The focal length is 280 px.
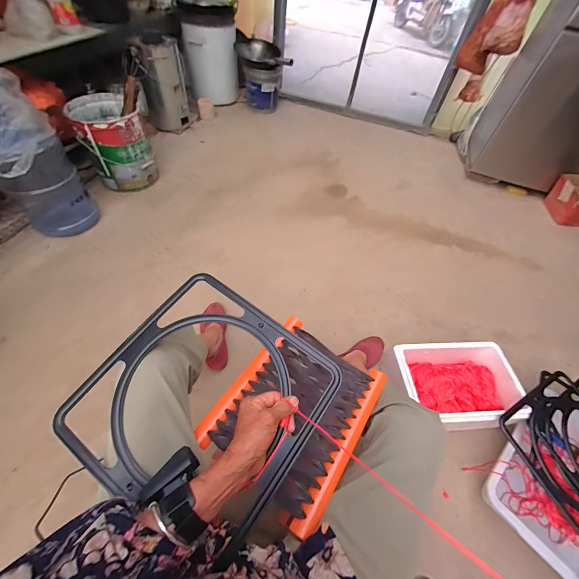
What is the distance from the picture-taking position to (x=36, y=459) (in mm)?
695

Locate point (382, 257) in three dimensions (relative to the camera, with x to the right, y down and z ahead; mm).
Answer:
(433, -147, 1275)

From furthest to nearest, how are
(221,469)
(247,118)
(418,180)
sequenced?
(247,118)
(418,180)
(221,469)

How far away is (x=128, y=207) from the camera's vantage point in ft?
4.27

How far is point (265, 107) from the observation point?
2.04 meters

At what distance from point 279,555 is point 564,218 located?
6.844 ft

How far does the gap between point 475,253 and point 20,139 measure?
184.9cm

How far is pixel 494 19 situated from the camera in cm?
158.3

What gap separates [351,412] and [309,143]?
177.9cm

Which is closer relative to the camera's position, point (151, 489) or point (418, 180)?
point (151, 489)

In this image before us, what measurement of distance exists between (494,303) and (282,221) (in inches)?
39.37

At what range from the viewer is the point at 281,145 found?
1.76 metres

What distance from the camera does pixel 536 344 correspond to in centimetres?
104.7

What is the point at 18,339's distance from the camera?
0.91m

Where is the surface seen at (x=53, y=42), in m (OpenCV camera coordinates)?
(-1.014, -1.058, 1.180)

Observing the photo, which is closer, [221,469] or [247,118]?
[221,469]

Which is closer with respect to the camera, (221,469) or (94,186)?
(221,469)

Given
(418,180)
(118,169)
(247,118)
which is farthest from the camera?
(247,118)

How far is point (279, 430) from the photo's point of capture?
16.02 inches

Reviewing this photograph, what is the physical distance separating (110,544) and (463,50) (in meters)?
2.68

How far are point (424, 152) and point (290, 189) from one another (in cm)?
109.0

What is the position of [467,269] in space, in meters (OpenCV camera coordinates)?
(0.824, -0.095, 1.272)

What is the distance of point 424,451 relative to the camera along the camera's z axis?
0.45 meters
